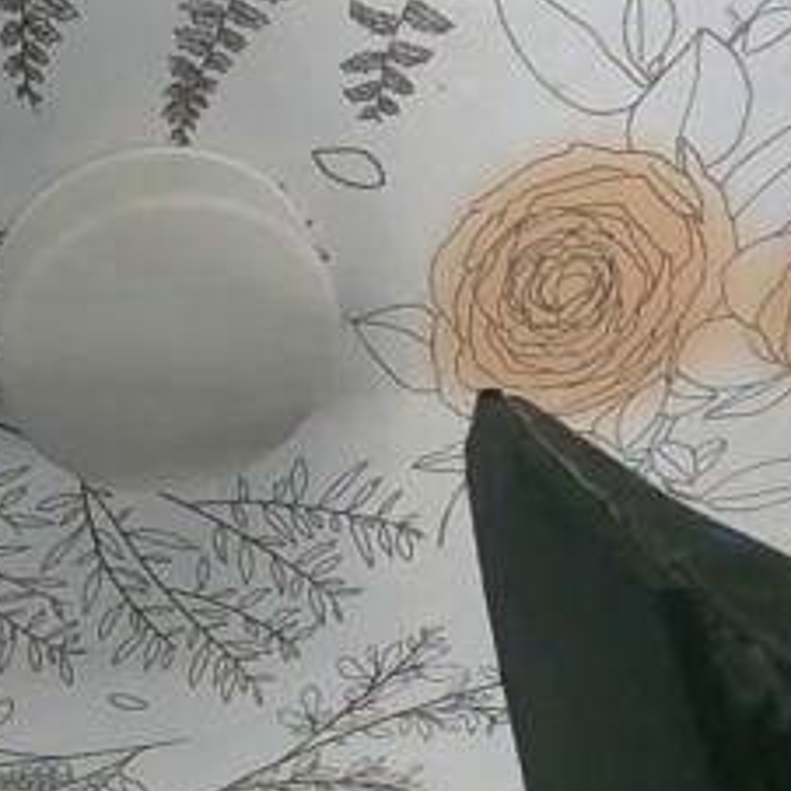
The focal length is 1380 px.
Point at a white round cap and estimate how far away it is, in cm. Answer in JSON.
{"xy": [166, 309], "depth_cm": 15.1}
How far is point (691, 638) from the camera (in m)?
0.084
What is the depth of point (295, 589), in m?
0.187
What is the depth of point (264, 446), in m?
0.160
